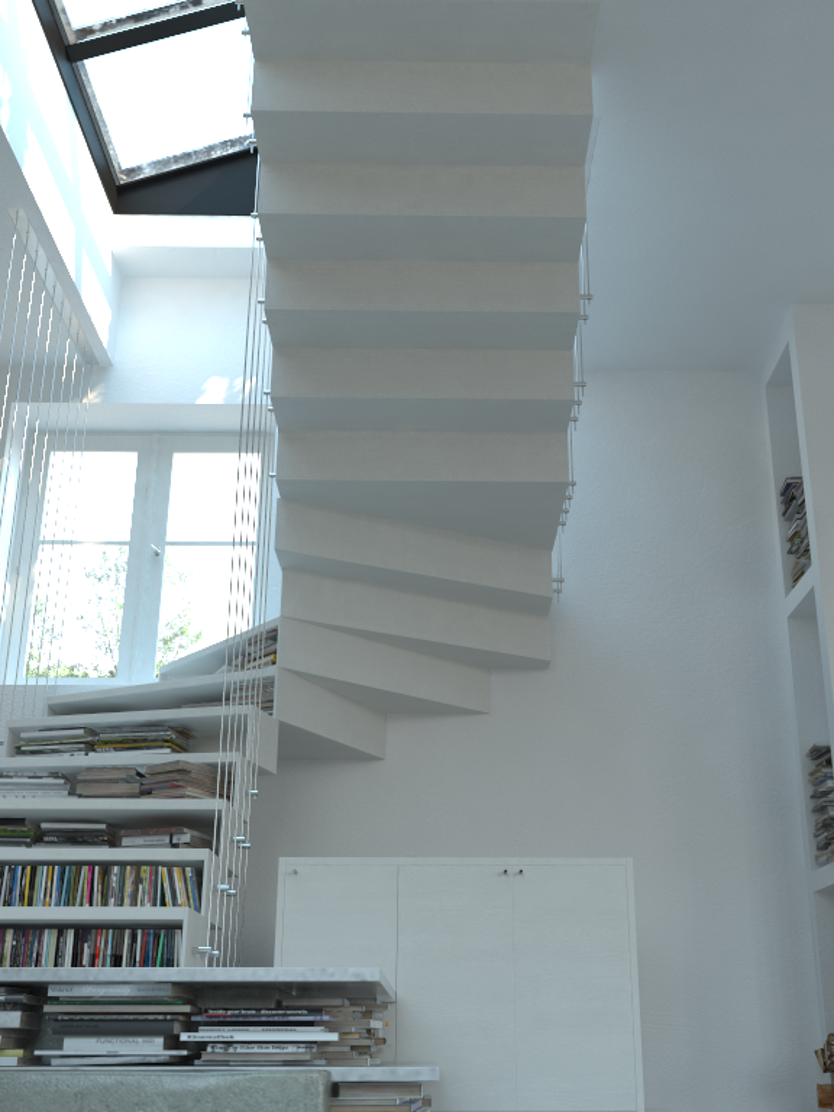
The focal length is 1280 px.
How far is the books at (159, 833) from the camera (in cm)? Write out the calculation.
Edge pixels: (120, 830), (212, 836)
Real size ~ 27.4 cm
Size in pixels = sqrt((212 - 120)**2 + (836 - 830)**2) = 92 px
Distance = focal length * real size / size in pixels = 1280 * 27.4 / 92 = 381.2 cm
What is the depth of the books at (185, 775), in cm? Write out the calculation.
Edge pixels: (145, 769), (219, 778)
Real size ~ 22.9 cm
Size in pixels = sqrt((219 - 145)**2 + (778 - 769)**2) = 75 px
Distance = focal length * real size / size in pixels = 1280 * 22.9 / 75 = 390.8 cm
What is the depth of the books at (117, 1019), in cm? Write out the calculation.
Edge pixels: (46, 1019), (188, 1019)
Real size ~ 28.0 cm
Size in pixels = 188 - 46 = 142 px
Distance = focal length * real size / size in pixels = 1280 * 28.0 / 142 = 252.4 cm
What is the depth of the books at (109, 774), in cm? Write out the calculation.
Edge pixels: (77, 774), (142, 775)
Real size ~ 20.4 cm
Size in pixels = sqrt((142 - 77)**2 + (775 - 774)**2) = 65 px
Distance = focal length * real size / size in pixels = 1280 * 20.4 / 65 = 401.7 cm
